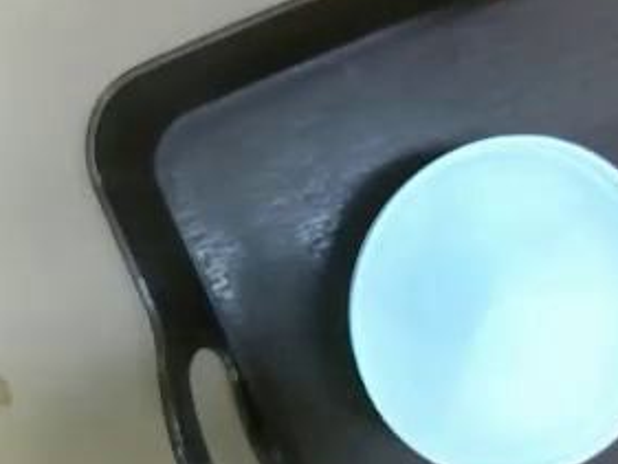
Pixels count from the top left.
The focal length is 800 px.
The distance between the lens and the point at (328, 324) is 30.2 centimeters.
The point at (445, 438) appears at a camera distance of 26.0 centimeters.
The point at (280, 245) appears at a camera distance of 29.7 centimeters.
